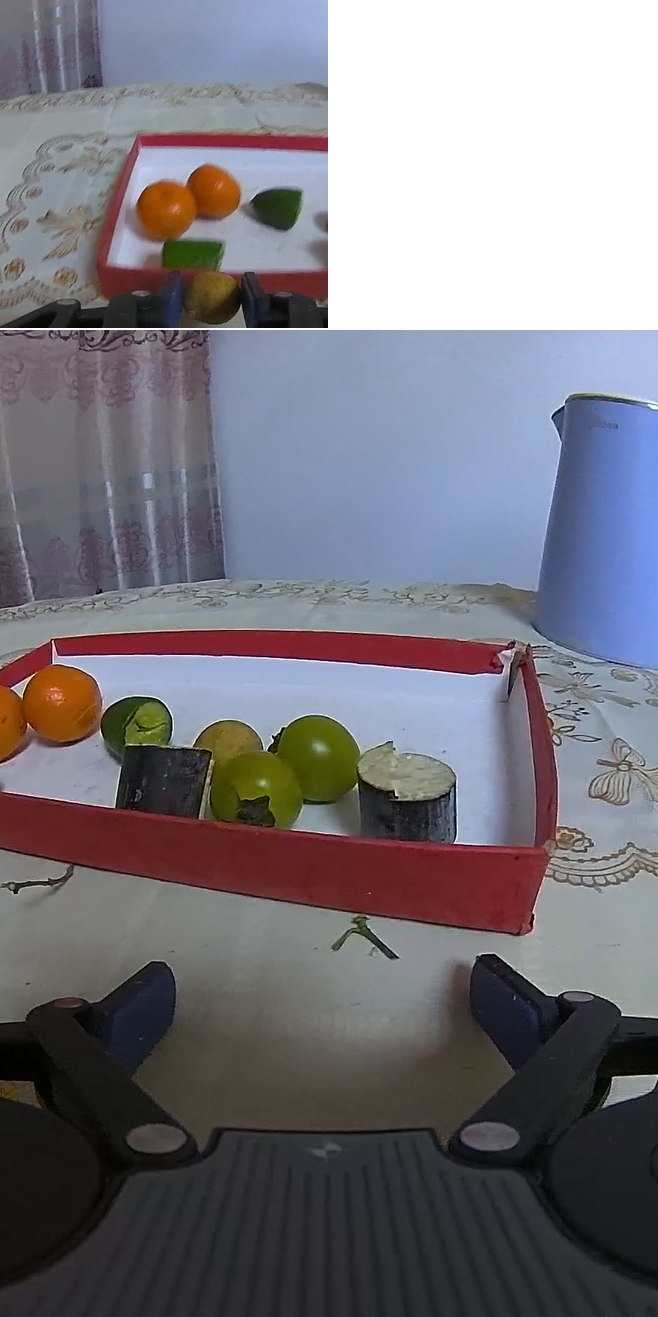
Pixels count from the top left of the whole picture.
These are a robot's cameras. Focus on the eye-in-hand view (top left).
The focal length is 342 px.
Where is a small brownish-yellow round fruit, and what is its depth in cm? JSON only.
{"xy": [213, 297], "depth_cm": 13.6}
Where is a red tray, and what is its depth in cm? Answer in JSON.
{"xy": [292, 279], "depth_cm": 19.2}
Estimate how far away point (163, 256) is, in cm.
19.6
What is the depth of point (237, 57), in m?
1.128
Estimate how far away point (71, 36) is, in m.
1.113
